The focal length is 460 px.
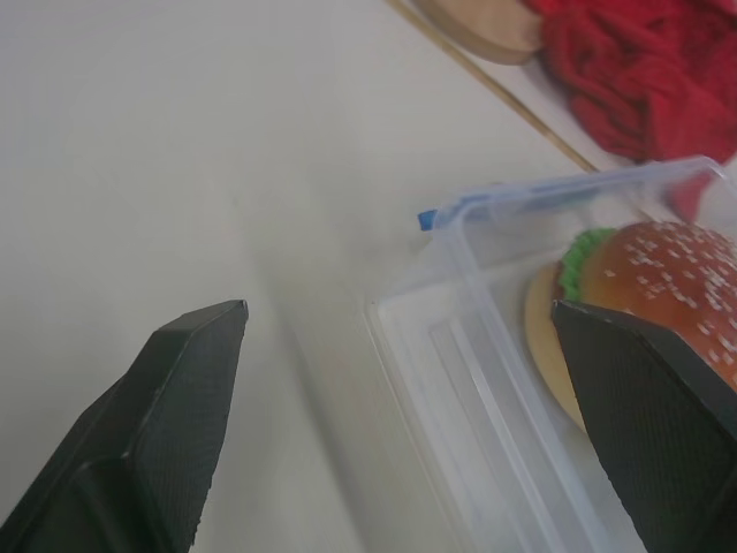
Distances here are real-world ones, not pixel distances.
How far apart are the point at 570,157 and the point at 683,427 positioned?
274 millimetres

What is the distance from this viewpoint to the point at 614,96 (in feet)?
1.074

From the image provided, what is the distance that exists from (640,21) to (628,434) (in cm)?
36.4

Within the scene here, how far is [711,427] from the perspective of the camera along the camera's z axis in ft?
0.192

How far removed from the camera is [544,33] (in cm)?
33.7

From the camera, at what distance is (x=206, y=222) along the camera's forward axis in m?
0.172

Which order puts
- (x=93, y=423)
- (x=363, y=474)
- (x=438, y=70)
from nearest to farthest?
1. (x=93, y=423)
2. (x=363, y=474)
3. (x=438, y=70)

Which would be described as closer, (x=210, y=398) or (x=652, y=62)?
(x=210, y=398)

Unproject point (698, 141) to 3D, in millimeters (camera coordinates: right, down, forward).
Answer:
(240, -100, 325)

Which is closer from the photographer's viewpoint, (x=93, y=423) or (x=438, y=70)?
(x=93, y=423)

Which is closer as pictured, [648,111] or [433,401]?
[433,401]

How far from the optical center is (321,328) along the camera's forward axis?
171 mm

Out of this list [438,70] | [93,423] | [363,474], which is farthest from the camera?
[438,70]

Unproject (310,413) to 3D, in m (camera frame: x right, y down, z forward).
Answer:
(-0.020, 0.046, 0.155)

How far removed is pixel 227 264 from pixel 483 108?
200 millimetres

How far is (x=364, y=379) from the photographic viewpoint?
16.8cm

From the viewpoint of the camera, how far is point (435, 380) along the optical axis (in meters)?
0.178

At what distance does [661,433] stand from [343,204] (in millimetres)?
157

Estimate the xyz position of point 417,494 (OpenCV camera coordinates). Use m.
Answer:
(0.017, 0.075, 0.157)

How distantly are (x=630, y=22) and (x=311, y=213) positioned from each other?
0.963 feet

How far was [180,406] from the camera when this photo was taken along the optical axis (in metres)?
0.067

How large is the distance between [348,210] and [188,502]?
149mm

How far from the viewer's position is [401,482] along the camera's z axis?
157mm
